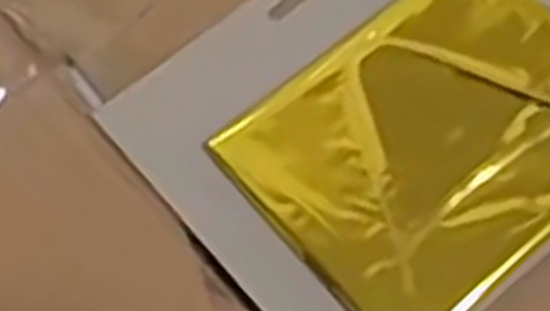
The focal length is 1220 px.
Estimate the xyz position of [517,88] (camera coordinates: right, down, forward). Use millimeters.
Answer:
(97, -27, 481)

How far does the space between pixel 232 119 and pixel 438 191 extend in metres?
0.09

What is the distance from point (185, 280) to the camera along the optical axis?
0.47 meters

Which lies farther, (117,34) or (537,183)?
(117,34)

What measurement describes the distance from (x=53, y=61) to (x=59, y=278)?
3.82 inches

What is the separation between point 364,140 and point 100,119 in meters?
0.11

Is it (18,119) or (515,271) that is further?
(18,119)

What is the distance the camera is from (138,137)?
499 mm

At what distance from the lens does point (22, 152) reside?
0.50 m

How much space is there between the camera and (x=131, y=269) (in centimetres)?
47.6

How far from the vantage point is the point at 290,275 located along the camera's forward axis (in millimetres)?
469

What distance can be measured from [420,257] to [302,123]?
72 mm

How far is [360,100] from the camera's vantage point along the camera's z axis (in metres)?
0.48

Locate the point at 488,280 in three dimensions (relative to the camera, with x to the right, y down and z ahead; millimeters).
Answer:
(80, 47, 451)

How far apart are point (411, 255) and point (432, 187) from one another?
0.03 metres

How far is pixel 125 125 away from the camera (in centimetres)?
50.2

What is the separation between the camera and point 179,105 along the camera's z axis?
1.649 feet

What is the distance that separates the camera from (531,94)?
1.573ft

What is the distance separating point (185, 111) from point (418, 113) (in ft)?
0.31

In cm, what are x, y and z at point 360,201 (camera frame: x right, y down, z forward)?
(3.3, 1.7, 46.6)
